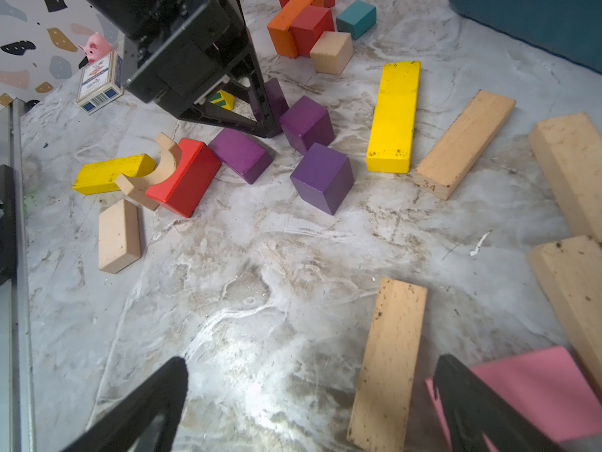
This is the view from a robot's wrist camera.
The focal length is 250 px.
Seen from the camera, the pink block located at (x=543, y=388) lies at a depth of 10.2 cm.
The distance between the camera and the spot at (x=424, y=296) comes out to 13.0 cm.
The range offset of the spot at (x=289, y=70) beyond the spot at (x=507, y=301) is 13.7 cm.
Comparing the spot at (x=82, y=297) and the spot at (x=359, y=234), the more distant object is the spot at (x=82, y=297).
